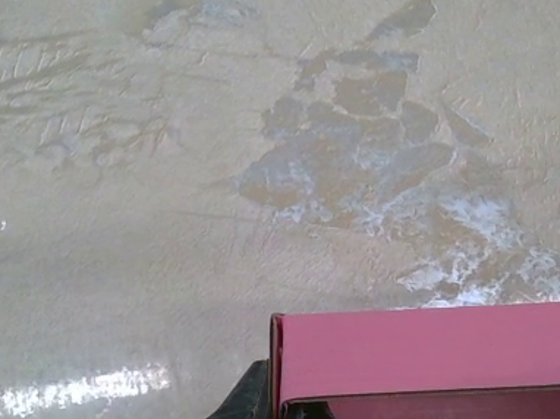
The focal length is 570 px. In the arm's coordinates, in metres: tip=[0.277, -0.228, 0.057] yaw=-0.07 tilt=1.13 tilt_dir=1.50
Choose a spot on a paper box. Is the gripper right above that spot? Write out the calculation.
Paper box: pixel (497, 350)
Spot straight below the gripper: (284, 381)
Offset right in the picture: about 0.042 m
Offset up in the picture: about 0.001 m
Picture right, in the arm's axes = (cos(yaw), sin(yaw)) = (cos(-0.07), sin(-0.07)) = (0.998, -0.070)
Picture up, in the arm's axes = (-sin(yaw), cos(yaw)) = (0.070, 0.998)
Move = offset right * picture right + offset up * picture up = 0.042 * (0.998, -0.070) + 0.001 * (0.070, 0.998) = (0.042, -0.002) m
Target = tip + move = (0.277, -0.228) + (0.042, -0.002) = (0.319, -0.230) m
Distance to move = sqrt(0.042^2 + (-0.002)^2) = 0.042 m
Lined up (within 0.02 m)? 0.042 >= 0.02, so no
